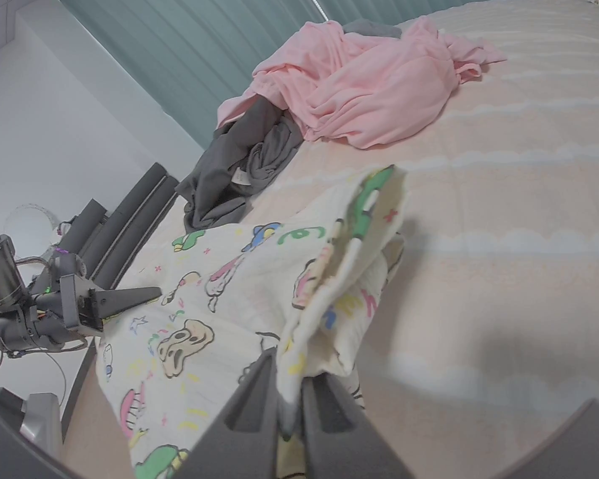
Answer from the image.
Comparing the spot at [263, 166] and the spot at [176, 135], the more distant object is the spot at [176, 135].
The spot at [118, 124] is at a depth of 1408 mm.
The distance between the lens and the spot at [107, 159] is 1400 mm.
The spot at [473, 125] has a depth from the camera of 157 mm.
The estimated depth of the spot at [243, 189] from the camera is 294 mm.
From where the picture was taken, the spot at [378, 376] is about 95 mm away.
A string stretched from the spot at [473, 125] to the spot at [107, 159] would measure 2276 mm.
